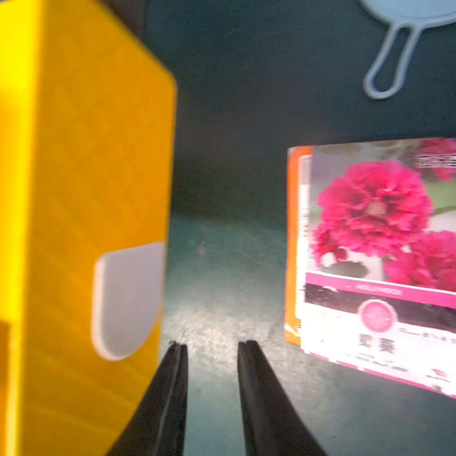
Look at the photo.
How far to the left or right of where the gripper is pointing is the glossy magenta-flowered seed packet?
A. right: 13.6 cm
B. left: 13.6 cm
A
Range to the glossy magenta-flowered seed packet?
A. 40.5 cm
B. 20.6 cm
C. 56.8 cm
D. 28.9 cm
B
